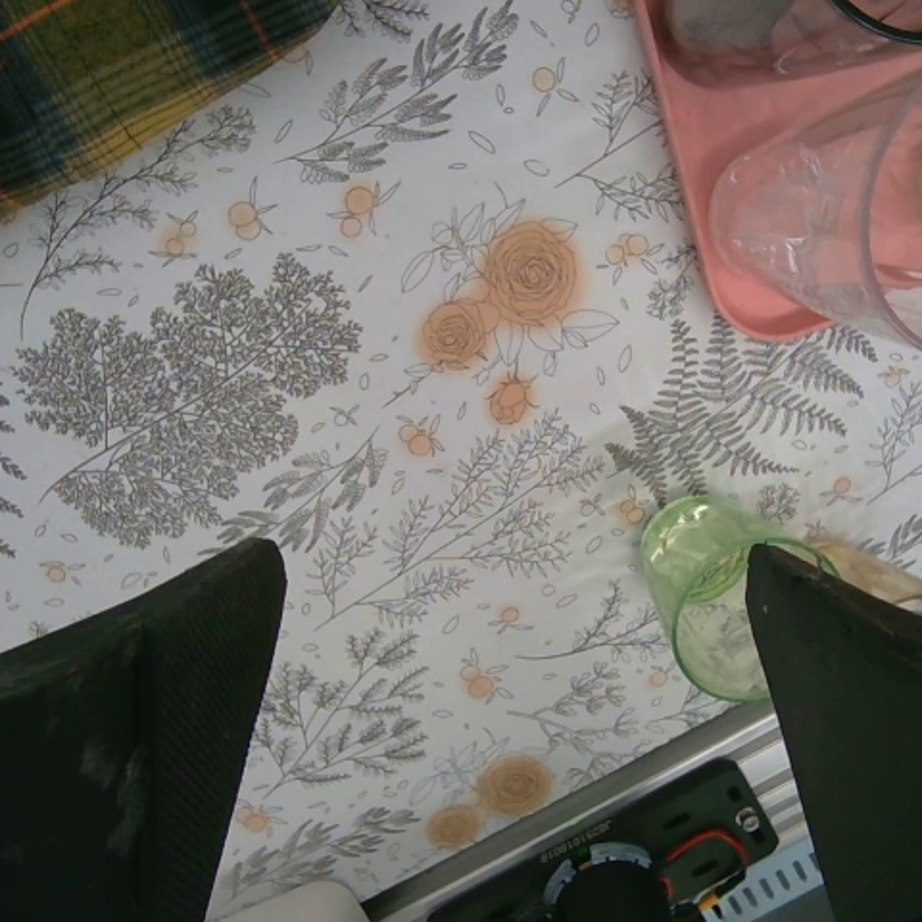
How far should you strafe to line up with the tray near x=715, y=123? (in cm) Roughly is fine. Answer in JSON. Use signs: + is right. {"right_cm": 8}
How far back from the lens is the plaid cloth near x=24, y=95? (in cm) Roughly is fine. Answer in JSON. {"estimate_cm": 26}
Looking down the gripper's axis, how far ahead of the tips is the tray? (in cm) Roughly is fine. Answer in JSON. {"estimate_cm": 23}
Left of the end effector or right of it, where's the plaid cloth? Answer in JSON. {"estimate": "left"}
